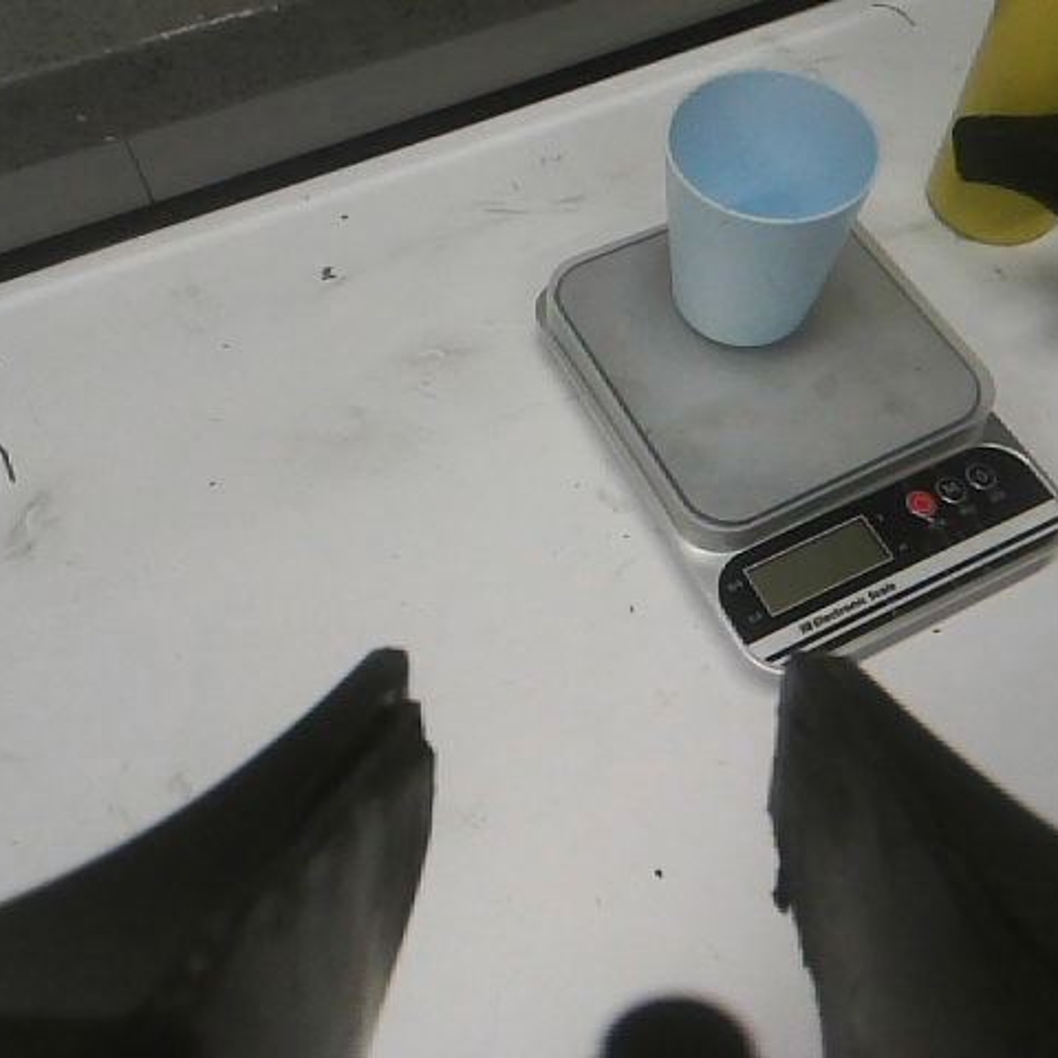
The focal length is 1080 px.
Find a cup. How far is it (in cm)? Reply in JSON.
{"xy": [772, 153], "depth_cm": 41.5}
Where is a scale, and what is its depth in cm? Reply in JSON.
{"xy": [840, 494], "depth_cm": 41.0}
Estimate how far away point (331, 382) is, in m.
0.464
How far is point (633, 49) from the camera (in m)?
0.584
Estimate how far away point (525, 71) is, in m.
0.556
